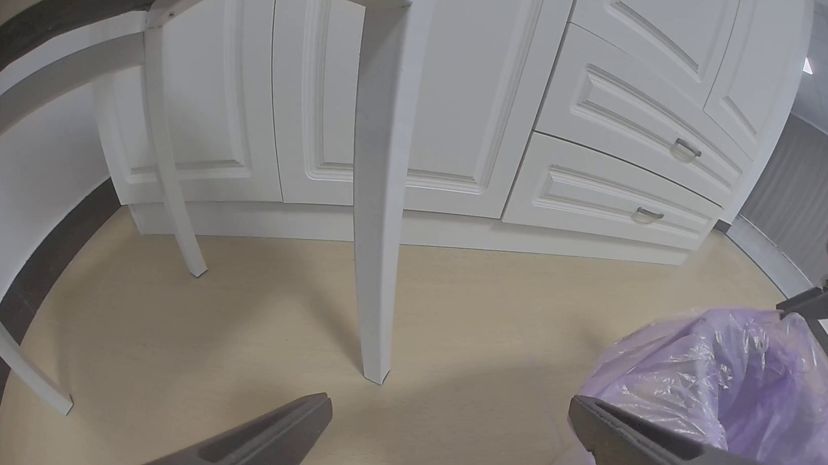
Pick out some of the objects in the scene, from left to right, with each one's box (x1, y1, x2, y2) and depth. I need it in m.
white cabinet: [503, 133, 722, 250], 0.471 m
white cabinet: [537, 25, 749, 205], 0.358 m

